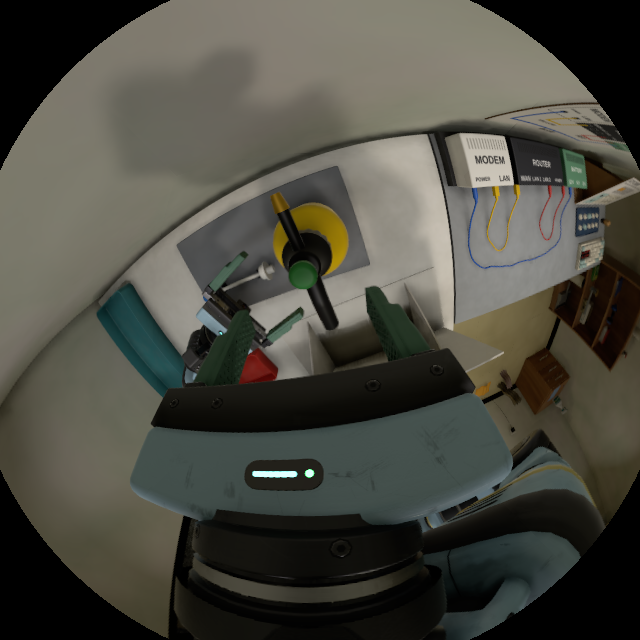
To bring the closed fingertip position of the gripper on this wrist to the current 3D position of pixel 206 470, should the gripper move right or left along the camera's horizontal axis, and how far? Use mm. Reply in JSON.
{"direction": "left", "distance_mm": 20}

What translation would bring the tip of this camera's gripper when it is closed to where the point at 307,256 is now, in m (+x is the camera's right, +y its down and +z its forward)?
(-0.003, -0.053, 0.044)

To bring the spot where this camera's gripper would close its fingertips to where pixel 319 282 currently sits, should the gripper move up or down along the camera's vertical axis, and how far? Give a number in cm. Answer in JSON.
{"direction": "up", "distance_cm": 3.2}

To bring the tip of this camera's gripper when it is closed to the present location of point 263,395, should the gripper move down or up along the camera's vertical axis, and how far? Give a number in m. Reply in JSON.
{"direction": "down", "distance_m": 0.031}

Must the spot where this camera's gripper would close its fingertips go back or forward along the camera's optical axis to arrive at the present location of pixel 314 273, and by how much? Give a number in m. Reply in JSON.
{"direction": "forward", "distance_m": 0.028}

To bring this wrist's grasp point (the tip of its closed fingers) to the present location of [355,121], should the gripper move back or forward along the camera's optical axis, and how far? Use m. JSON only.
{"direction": "forward", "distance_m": 0.050}

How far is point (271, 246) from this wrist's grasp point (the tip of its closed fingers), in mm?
315

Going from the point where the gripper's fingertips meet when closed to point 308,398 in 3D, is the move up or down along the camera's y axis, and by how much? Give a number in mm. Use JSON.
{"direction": "down", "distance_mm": 30}

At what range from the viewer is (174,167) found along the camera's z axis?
139 millimetres

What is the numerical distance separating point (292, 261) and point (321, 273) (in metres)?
0.05

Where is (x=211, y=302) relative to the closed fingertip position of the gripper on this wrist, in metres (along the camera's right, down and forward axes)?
(-0.154, -0.019, 0.139)

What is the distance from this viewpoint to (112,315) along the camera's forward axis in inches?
20.34

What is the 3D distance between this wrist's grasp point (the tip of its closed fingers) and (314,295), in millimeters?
74

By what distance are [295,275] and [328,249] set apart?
0.219ft

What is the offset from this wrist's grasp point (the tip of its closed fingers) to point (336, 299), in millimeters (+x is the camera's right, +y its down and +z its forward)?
(48, -41, 342)

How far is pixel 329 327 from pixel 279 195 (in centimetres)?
15.6

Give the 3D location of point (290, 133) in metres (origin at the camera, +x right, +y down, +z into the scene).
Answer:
(-0.037, -0.234, 0.194)

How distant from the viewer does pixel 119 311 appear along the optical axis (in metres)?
0.51

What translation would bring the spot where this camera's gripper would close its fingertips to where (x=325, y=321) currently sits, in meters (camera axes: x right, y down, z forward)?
(0.016, 0.009, 0.094)

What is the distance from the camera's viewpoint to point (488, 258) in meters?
0.42
